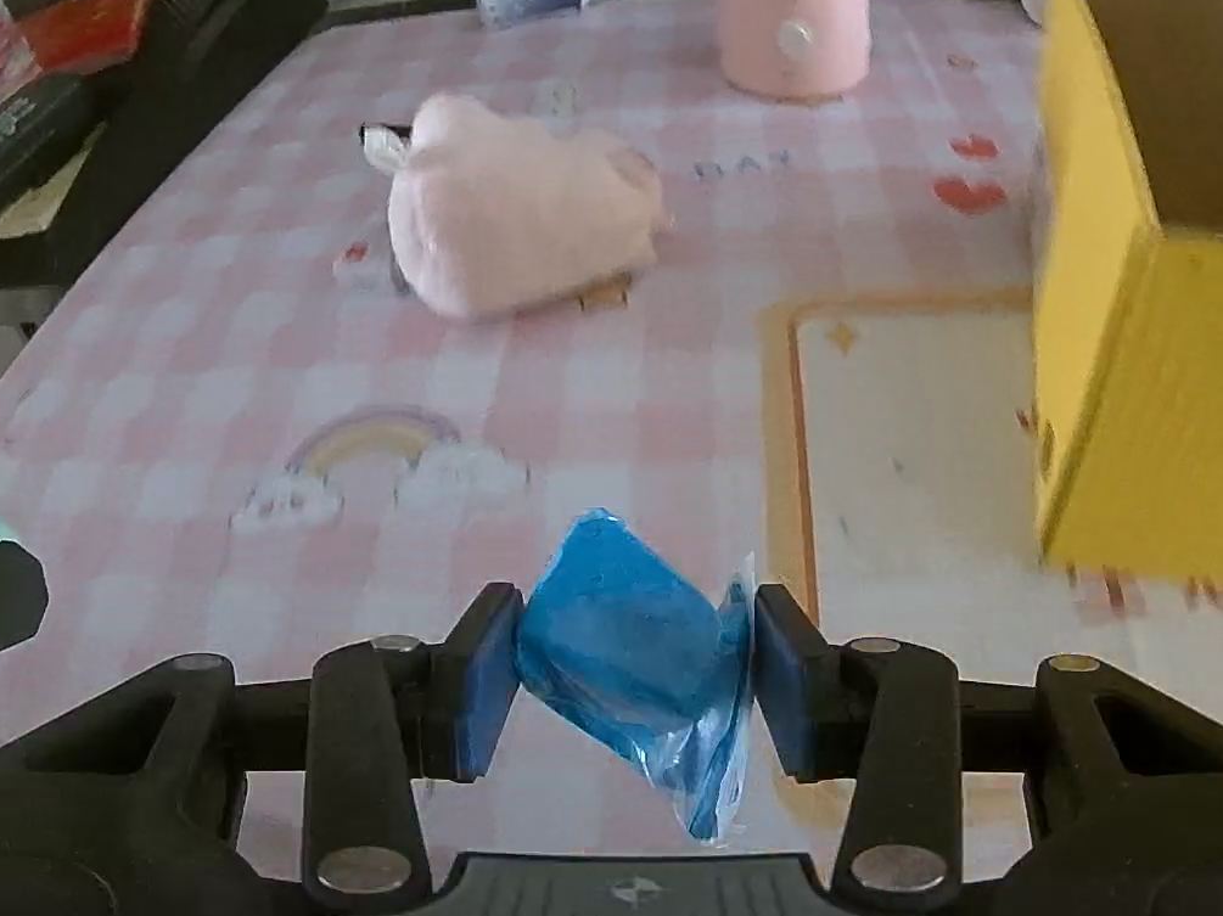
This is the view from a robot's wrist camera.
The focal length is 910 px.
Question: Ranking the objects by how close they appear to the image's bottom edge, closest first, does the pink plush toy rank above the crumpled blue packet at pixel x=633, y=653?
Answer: no

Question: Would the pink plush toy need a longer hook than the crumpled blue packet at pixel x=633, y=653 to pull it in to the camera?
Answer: yes

